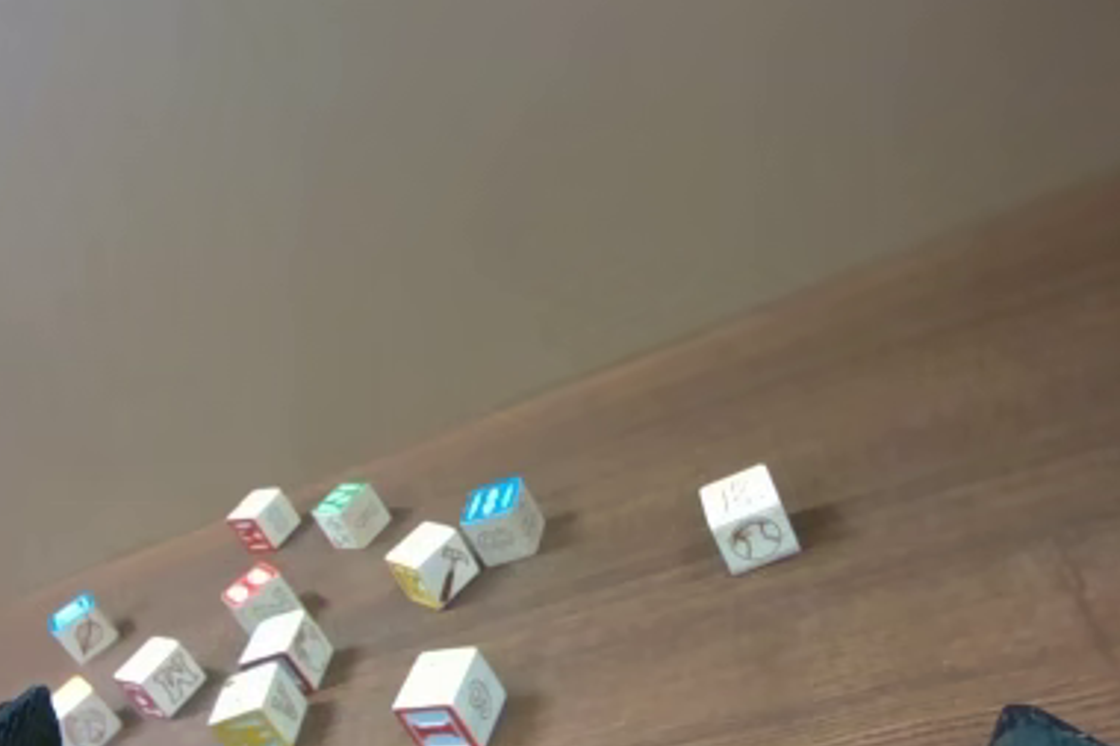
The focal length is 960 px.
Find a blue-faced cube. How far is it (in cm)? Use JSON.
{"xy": [502, 520], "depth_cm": 47.4}
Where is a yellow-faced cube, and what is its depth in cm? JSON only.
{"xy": [257, 712], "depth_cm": 42.4}
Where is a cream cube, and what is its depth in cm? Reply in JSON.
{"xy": [449, 706], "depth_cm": 36.5}
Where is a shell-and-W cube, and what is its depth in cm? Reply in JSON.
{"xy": [349, 514], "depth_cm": 56.9}
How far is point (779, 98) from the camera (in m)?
0.56
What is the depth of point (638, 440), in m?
0.53
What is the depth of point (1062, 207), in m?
0.54
